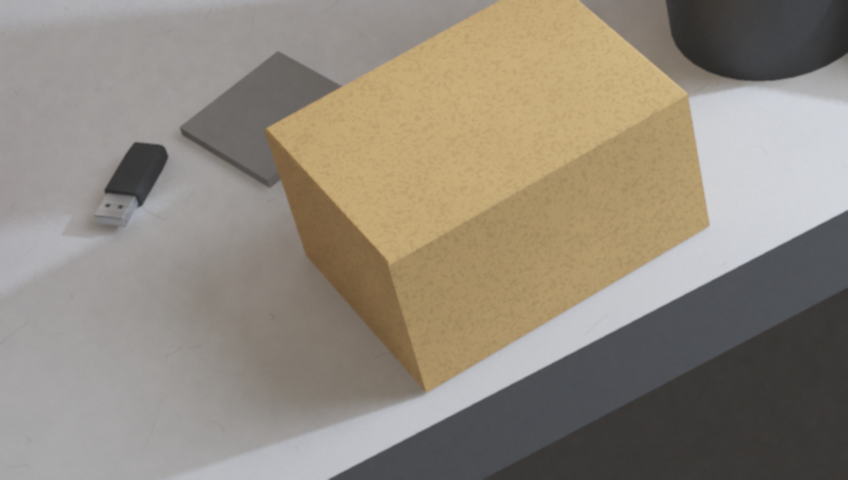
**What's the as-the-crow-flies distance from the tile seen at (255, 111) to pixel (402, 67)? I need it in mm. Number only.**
107

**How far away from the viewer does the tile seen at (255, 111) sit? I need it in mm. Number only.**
924

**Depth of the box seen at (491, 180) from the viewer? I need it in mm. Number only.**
785

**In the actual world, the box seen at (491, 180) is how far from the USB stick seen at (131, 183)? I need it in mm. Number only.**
175

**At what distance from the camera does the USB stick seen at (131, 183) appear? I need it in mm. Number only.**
903

